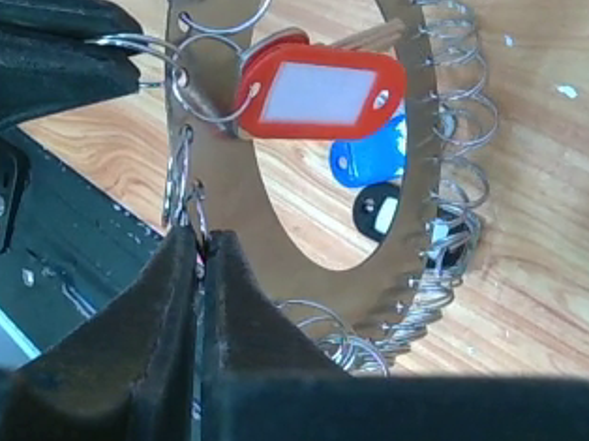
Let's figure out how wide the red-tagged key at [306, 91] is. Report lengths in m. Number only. 0.024
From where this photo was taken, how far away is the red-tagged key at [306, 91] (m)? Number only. 0.182
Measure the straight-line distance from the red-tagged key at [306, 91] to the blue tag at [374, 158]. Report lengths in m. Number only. 0.092
